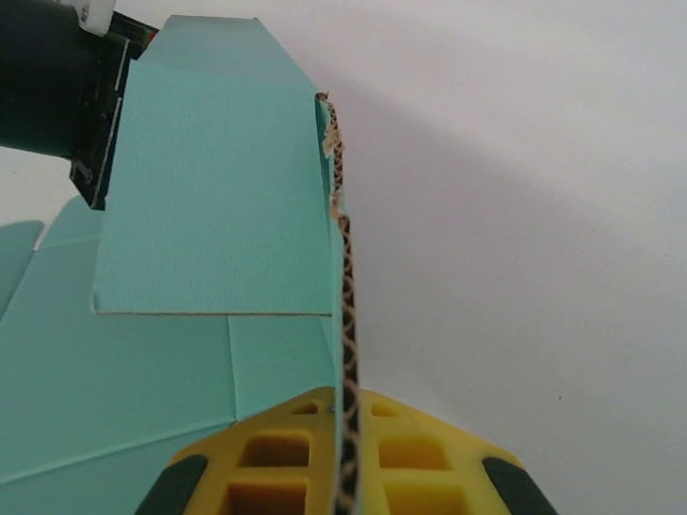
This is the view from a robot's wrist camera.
* **distance camera to the spot at (378, 50) (centimeters):** 31.3
* **front-most of the spot at (106, 34), the spot at (143, 481):** spot at (106, 34)
* **farther from camera (the spot at (481, 225) vs the spot at (670, 465)):** spot at (481, 225)
* **range the spot at (378, 50) to the spot at (143, 481) (centimeters):** 30.9
